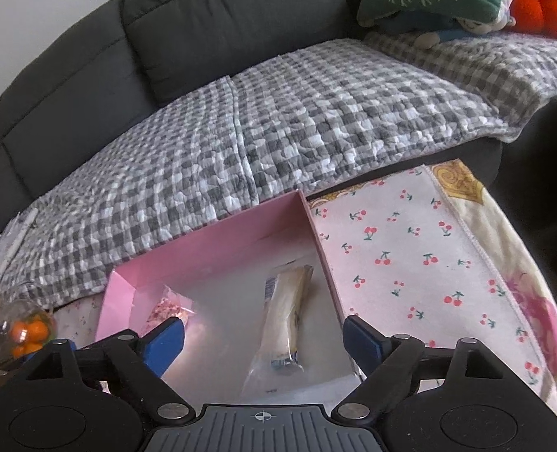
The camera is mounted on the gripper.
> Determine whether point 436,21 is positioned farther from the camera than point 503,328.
Yes
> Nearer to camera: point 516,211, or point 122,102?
Point 516,211
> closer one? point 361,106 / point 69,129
Point 361,106
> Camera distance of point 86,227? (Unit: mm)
About 397 mm
